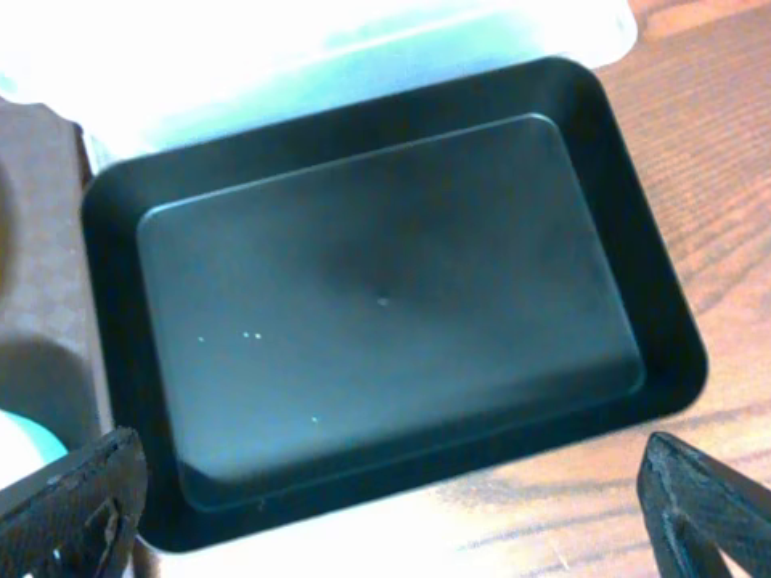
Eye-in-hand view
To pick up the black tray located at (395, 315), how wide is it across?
19.0cm.
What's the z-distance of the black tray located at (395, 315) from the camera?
28.1cm.
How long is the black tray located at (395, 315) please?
27.1cm.
